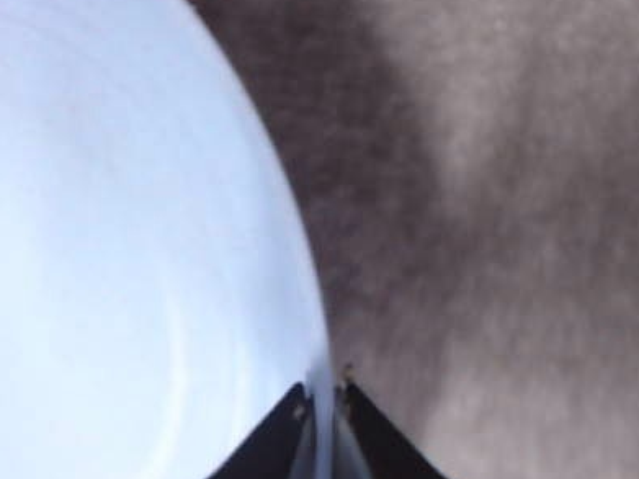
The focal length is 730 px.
From the spot at pixel (332,411) to the blue plate located at (35,232) it is 81mm.
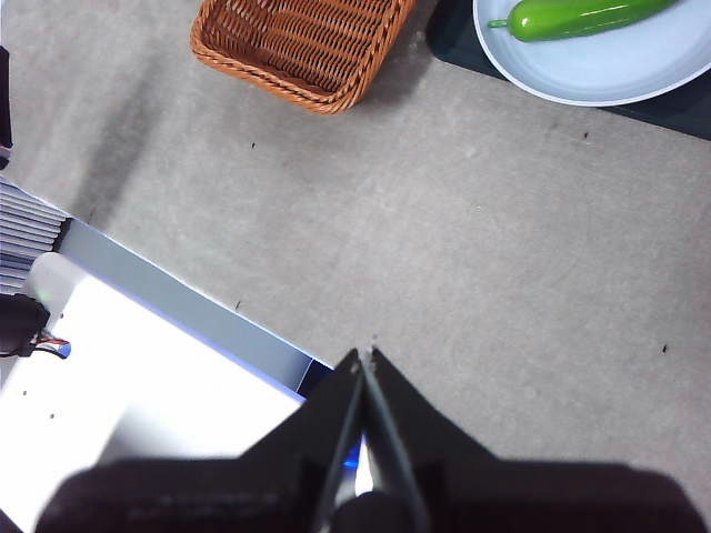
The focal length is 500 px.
From the spot at pixel (420,290) to the plate located at (622,72) it is 223mm.
